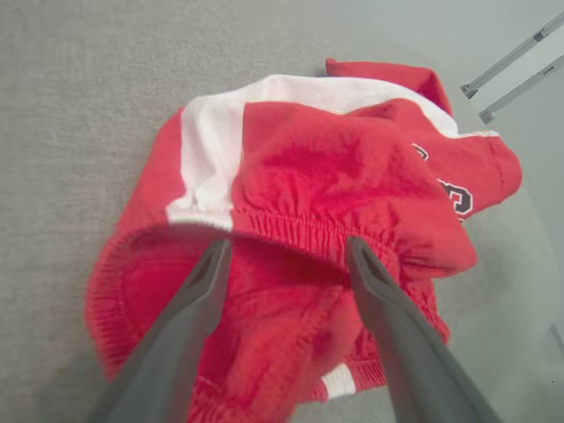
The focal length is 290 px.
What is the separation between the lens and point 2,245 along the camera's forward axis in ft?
0.339

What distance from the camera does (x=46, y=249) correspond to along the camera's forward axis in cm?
11.0

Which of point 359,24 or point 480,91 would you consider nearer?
point 359,24

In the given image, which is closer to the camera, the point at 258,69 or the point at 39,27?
the point at 39,27

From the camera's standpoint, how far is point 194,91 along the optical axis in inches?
6.91

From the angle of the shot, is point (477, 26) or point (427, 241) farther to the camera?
point (477, 26)

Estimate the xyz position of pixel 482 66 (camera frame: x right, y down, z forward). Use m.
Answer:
(0.735, -0.535, 1.020)

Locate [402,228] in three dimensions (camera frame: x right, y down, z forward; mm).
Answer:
(53, 7, 125)

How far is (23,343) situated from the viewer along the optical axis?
97 millimetres

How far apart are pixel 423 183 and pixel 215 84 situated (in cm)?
13.8

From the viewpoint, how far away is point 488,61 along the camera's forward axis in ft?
3.293

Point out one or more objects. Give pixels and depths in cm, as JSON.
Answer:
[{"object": "garment", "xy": [330, 170], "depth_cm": 13.0}]

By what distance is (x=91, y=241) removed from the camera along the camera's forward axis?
11.9cm

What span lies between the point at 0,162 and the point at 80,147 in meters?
0.028

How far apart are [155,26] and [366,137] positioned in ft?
0.501

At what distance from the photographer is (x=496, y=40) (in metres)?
0.922

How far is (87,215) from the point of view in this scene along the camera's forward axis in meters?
0.121

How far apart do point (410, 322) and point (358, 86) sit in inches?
6.45
